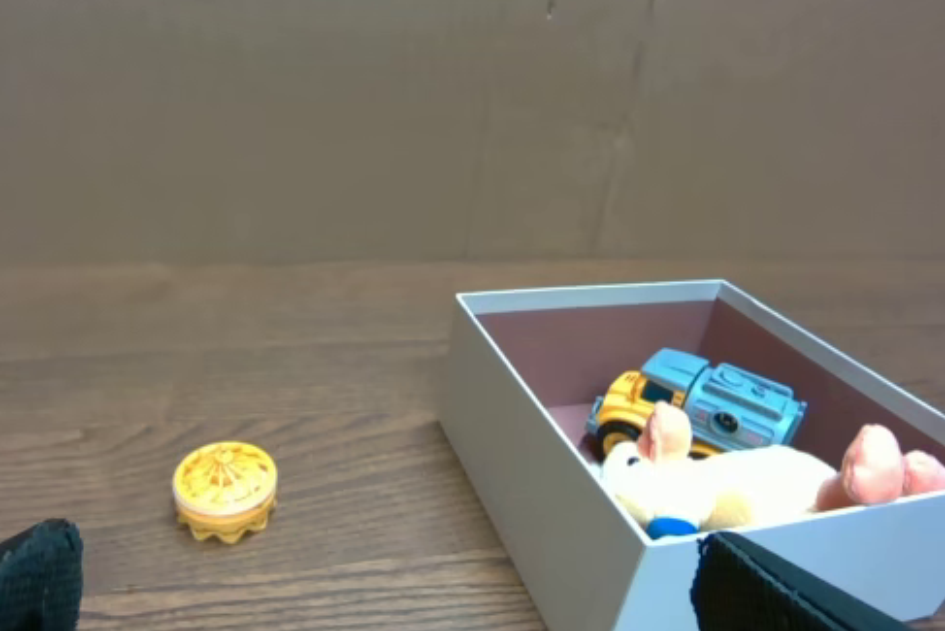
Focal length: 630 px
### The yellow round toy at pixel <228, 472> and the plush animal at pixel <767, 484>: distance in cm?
25.7

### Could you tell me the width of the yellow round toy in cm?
4.9

